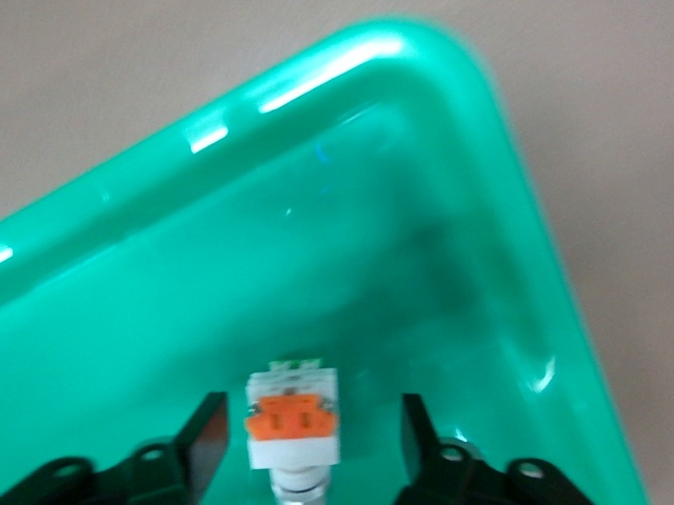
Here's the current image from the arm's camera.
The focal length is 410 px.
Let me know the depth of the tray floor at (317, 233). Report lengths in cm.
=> about 17.1 centimetres
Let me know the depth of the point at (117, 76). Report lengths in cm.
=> about 15.5 centimetres
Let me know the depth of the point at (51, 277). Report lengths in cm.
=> about 16.9 centimetres
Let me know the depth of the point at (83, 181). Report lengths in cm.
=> about 14.2 centimetres
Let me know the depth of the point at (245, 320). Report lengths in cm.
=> about 18.3 centimetres
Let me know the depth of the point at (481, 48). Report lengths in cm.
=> about 15.2 centimetres
